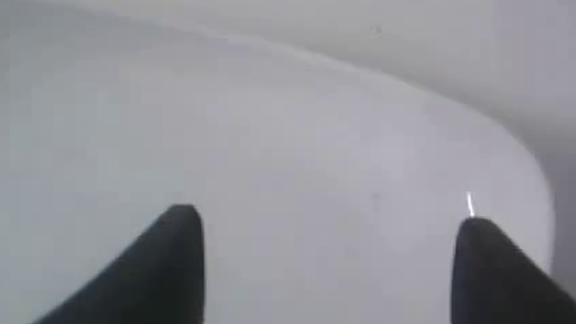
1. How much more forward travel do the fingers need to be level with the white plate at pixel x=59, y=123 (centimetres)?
Around 10.7 centimetres to go.
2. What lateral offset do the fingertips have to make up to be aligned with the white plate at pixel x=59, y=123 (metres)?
0.088 metres to the left, approximately.
